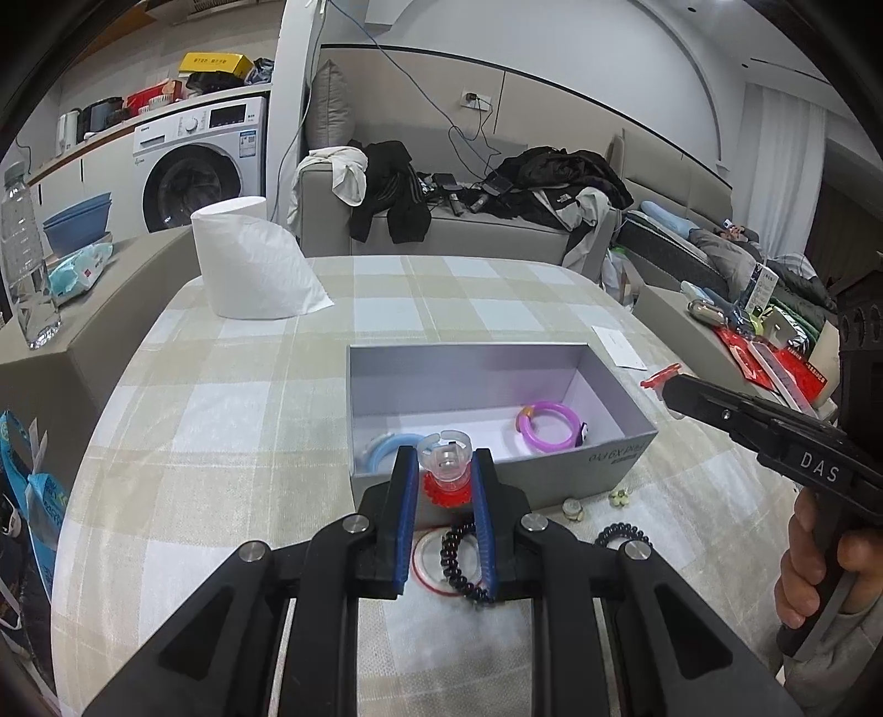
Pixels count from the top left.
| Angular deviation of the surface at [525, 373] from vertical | 4 degrees |
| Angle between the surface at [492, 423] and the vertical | 86 degrees |
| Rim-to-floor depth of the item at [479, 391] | 60 mm |
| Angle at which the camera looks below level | 36 degrees |
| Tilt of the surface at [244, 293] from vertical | 10 degrees |
